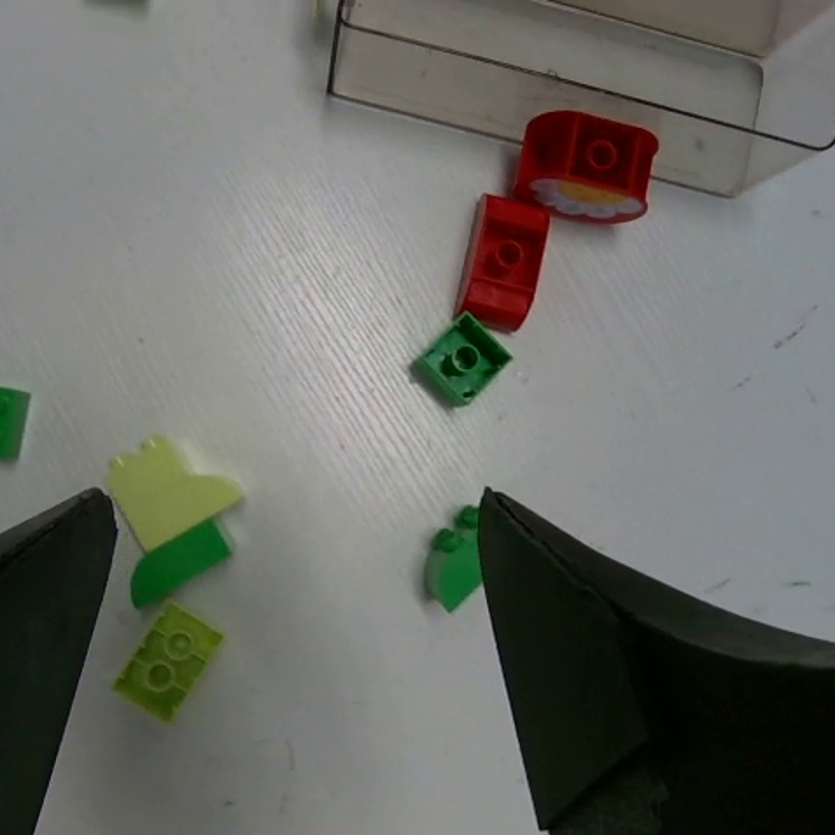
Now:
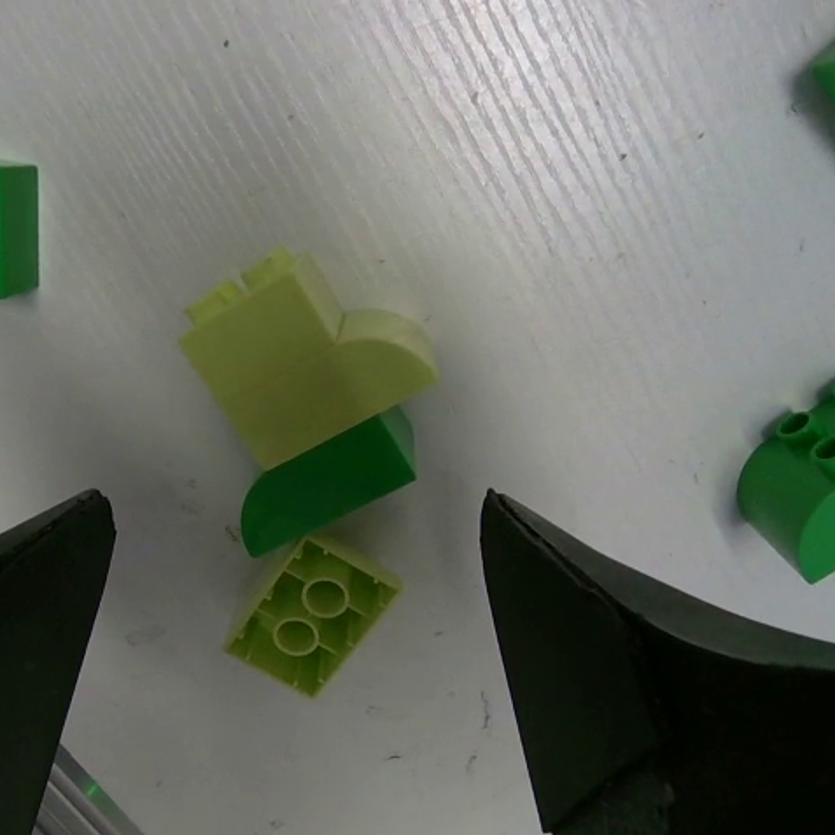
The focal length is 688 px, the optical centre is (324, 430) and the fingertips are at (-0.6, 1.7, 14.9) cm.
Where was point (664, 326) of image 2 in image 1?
[369, 483]
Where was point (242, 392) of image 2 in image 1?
[139, 503]
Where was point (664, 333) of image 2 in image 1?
[369, 487]
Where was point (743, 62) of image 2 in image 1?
[387, 358]
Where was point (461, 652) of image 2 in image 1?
[269, 706]
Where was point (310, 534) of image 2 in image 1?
[171, 597]
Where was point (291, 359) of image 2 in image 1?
[167, 485]
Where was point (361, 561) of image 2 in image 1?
[201, 616]
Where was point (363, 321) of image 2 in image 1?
[207, 473]
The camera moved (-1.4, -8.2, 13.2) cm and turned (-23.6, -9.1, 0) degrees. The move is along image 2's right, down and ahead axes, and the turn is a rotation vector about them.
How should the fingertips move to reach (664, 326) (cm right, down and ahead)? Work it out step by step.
Match in image 1: (369, 483)
Lens distortion: small
With the camera's turn undone = (369, 483) rotated by (23.6, 9.1, 0) degrees = (488, 188)
Shift in x = 488 - 664 = -176 px
Pixels from centre = 488 - 324 = 164 px
Depth = (focal length × move right - pixels from centre × move ahead) / shift = (688 × (-1.4) - 164 × 13.2) / (-176) = (-963.2 - 2164.8) / (-176) = -3128 / (-176) = 17.8 cm
Right of the camera = (x - centre x) × depth / focal length = (664 - 324) × 17.8 / 688 = 8.8 cm
Down from the camera = (y - centre y) × depth / focal length = (326 - 430) × 17.8 / 688 = -2.7 cm
From the fingertips = (right, down, depth) - fingertips = (8.8, -2.7, 17.8) - (-0.6, 1.7, 14.9) = (9.4, -4.4, 2.9) cm
Between the fingers? no
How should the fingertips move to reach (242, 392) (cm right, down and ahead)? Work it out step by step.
Match in image 1: (139, 503)
Lens distortion: small
With the camera's turn undone = (139, 503) rotated by (23.6, 9.1, 0) degrees = (248, 214)
Shift in y = 214 - 392 = -178 px
Pixels from centre = 214 - 430 = -216 px
Depth = (focal length × move down - pixels from centre × move ahead) / shift = (688 × (-8.2) - (-216) × 13.2) / (-178) = (-5641.6 - (-2851.2)) / (-178) = -2790.4 / (-178) = 15.7 cm
Right of the camera = (x - centre x) × depth / focal length = (242 - 324) × 15.7 / 688 = -1.9 cm
Down from the camera = (y - centre y) × depth / focal length = (392 - 430) × 15.7 / 688 = -0.9 cm
From the fingertips = (right, down, depth) - fingertips = (-1.9, -0.9, 15.7) - (-0.6, 1.7, 14.9) = (-1.3, -2.6, 0.8) cm
Between the fingers? no
